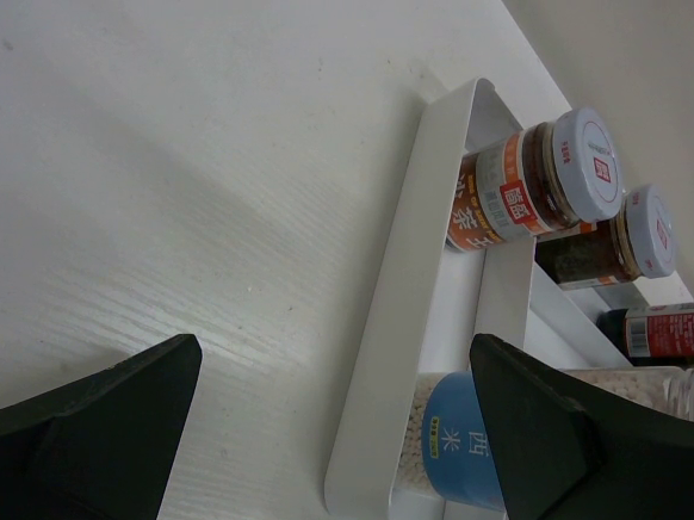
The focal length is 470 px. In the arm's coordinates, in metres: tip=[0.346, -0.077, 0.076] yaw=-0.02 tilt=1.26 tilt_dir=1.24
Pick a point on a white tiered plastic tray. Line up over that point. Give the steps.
White tiered plastic tray: at (471, 295)
Spot straight below the gripper: (233, 360)
Gap right in the picture ≈ 0.174 m
Gap up in the picture ≈ 0.055 m
Picture right, in the arm's axes = (cos(yaw), sin(yaw)) = (cos(-0.02), sin(-0.02)) = (1.000, -0.020)
Picture up, in the arm's axes = (-sin(yaw), cos(yaw)) = (0.020, 1.000)
Move = gap right × picture right + gap up × picture up = 0.174 × (1.000, -0.020) + 0.055 × (0.020, 1.000) = (0.175, 0.052) m
New position = tip + move = (0.346, -0.077) + (0.175, 0.052) = (0.521, -0.025) m
Length of the move = √(0.175² + 0.052²) = 0.183 m
Lined up already (within 0.02 m)? 0.183 ≥ 0.02, so no
